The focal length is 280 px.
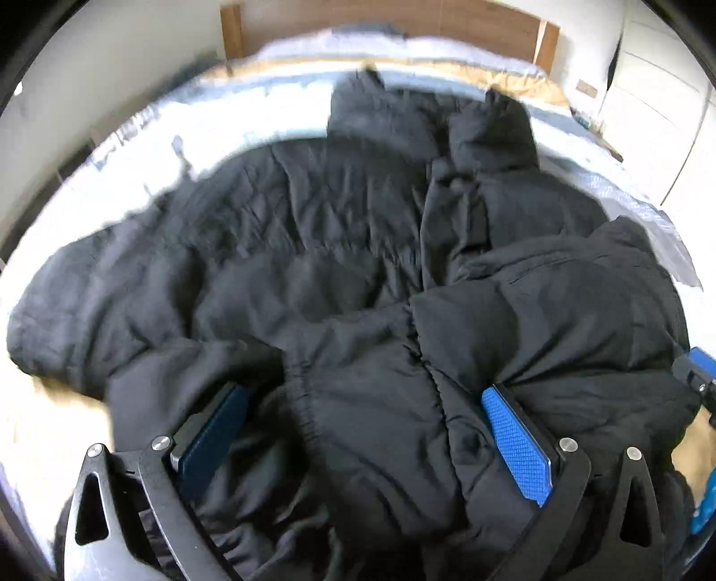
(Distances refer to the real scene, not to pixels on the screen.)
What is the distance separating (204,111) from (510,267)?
0.796m

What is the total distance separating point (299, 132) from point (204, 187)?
9.48 inches

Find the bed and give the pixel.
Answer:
[148, 133]

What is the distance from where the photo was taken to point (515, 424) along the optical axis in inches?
3.06

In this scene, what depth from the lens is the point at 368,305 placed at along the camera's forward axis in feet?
0.551

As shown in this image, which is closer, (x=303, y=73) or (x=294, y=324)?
(x=294, y=324)

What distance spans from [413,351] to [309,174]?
0.175m

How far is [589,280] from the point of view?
4.11 inches

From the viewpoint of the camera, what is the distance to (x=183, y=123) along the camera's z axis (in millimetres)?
463

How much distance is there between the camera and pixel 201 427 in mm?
73

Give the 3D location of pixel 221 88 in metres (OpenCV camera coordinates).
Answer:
(-0.520, -0.791, 0.667)

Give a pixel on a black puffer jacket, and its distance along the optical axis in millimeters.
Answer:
(339, 277), 174 millimeters

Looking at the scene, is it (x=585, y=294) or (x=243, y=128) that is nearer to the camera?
(x=585, y=294)

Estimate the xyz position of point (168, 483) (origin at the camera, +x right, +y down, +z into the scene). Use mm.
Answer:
(-50, 46, 46)

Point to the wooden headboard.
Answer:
(402, 22)

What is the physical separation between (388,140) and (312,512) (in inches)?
12.12

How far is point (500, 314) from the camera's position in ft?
0.376

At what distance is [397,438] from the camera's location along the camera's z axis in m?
0.097

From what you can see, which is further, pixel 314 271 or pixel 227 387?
pixel 314 271

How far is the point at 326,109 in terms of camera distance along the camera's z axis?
1.444ft
